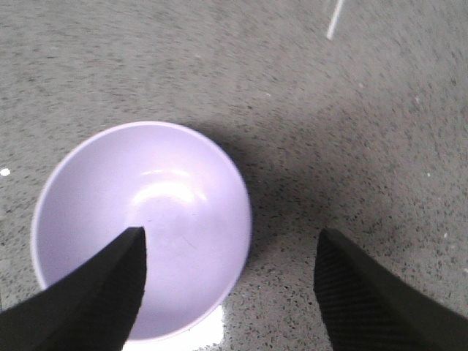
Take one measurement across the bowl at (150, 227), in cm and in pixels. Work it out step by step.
Real size ≈ 13.1 cm
Edge pixels: (53, 171), (237, 278)
Apparent size = √((237 − 53)² + (278 − 171)²) = 213 px
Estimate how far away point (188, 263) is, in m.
0.261
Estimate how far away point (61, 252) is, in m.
0.223
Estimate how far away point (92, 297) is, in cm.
7.6
